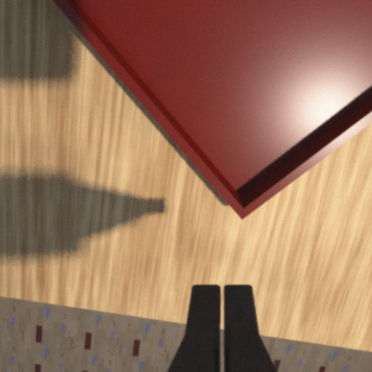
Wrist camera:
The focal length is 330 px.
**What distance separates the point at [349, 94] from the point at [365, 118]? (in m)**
0.023 meters

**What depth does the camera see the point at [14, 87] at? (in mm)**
Roughly 190 millimeters from the viewpoint.

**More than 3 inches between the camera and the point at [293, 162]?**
Yes.

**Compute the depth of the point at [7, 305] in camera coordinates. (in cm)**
It's 136.2 centimeters away.

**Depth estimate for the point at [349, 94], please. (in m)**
About 0.168 meters from the camera.

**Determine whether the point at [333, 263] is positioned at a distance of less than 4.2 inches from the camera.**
No.

